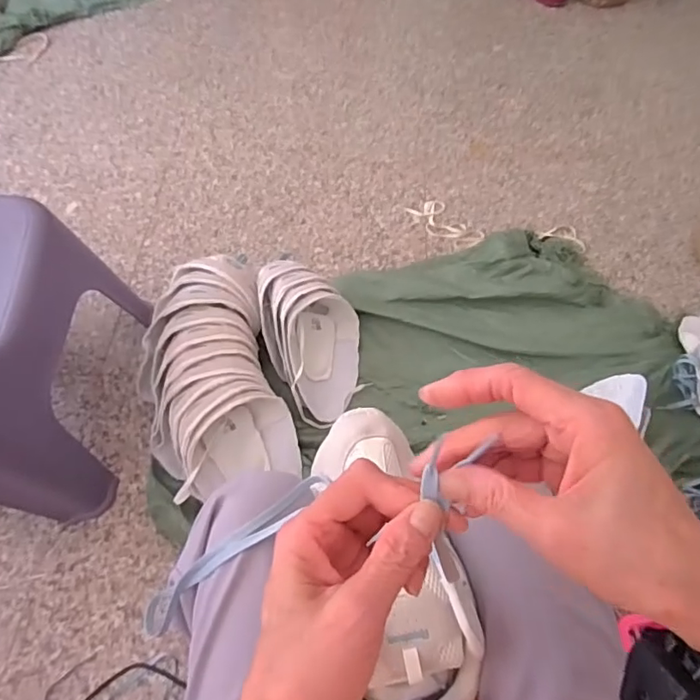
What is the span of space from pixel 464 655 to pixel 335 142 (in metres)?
1.19

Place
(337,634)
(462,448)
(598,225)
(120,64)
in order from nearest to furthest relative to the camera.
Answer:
(337,634)
(462,448)
(598,225)
(120,64)

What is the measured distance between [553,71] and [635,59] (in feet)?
0.84

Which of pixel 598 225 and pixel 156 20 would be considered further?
pixel 156 20

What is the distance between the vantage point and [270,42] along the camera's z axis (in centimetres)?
151.0

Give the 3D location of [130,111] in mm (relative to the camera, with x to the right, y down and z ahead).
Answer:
(-568, -630, 1382)

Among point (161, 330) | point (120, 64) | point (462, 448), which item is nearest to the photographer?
point (462, 448)

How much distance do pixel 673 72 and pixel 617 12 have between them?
12.31 inches

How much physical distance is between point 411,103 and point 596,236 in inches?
23.73

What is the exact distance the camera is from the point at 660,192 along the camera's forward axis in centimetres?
118.9

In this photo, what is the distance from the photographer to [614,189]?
119.0 cm

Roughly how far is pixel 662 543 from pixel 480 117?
133.1 cm

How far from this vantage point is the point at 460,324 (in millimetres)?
1034

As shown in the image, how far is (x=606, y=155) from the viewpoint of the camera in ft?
4.09

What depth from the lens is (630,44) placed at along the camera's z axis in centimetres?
143.1

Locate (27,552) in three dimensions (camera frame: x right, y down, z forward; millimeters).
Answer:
(-502, 313, 882)

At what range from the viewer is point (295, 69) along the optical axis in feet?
4.73

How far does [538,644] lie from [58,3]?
198.7cm

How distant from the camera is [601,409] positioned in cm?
22.4

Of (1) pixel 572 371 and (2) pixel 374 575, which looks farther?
(1) pixel 572 371

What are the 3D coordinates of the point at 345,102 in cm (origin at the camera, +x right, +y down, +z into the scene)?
(-0.8, -66.2, 136.4)

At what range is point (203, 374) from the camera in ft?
2.81

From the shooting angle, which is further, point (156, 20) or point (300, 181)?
point (156, 20)
